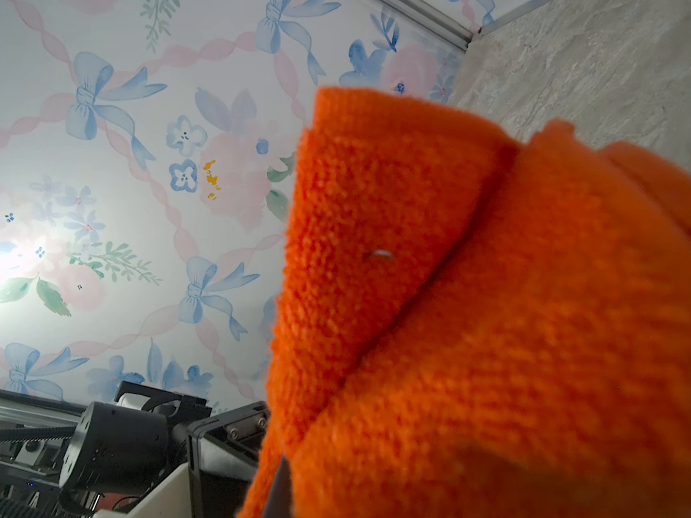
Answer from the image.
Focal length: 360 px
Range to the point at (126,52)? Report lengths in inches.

24.7

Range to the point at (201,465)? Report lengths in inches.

8.9

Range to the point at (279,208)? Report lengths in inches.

30.2

